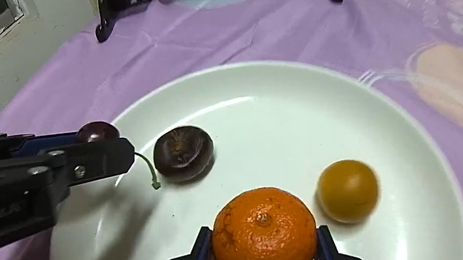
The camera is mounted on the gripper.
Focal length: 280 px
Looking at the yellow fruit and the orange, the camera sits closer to the orange.
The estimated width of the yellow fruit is 37 mm.
